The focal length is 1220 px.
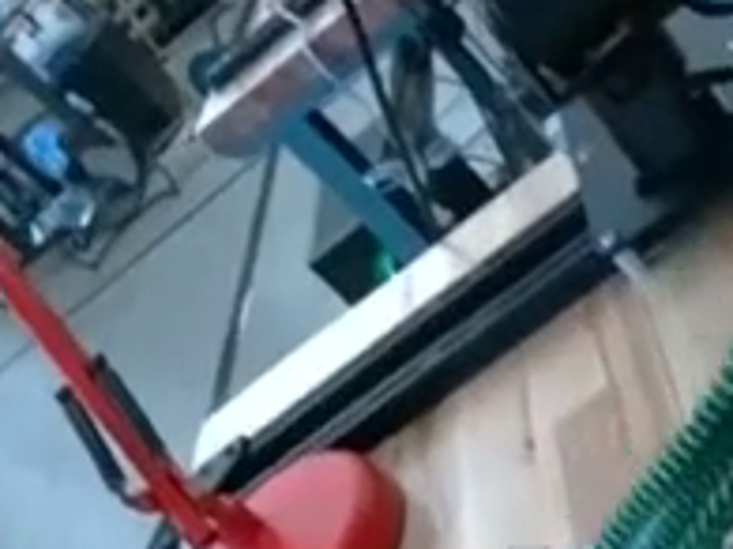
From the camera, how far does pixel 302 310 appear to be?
3.751 metres

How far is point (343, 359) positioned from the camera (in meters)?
0.811

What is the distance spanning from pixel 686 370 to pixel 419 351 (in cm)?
22.3

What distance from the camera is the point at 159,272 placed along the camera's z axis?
204.96 inches

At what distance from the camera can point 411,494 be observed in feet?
2.127

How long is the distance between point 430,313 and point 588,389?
17.2cm

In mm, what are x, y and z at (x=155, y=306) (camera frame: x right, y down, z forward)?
(-740, 133, 4880)

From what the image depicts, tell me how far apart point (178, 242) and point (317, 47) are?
11.862 feet

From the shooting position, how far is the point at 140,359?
14.812 feet

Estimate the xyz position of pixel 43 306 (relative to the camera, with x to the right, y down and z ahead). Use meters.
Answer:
(-0.160, 0.019, 0.699)

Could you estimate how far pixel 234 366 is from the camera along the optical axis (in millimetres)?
3796

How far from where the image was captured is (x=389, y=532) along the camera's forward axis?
616mm

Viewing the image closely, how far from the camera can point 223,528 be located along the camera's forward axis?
64.6 centimetres

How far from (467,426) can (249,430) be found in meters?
0.214

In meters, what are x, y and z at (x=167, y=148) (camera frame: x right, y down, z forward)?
(-0.873, -0.565, 6.229)

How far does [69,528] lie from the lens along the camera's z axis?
3.920 metres
